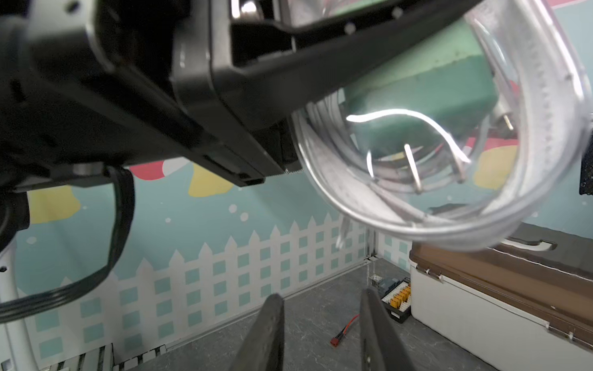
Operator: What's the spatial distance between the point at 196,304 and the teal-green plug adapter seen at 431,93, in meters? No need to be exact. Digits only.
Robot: 0.73
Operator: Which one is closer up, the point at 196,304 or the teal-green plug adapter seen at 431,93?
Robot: teal-green plug adapter seen at 431,93
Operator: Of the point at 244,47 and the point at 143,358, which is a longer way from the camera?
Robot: point at 143,358
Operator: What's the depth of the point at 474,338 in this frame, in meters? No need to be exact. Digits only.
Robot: 0.51
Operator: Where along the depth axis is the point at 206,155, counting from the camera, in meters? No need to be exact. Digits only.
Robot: 0.09
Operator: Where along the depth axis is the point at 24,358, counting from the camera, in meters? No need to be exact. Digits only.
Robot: 0.30
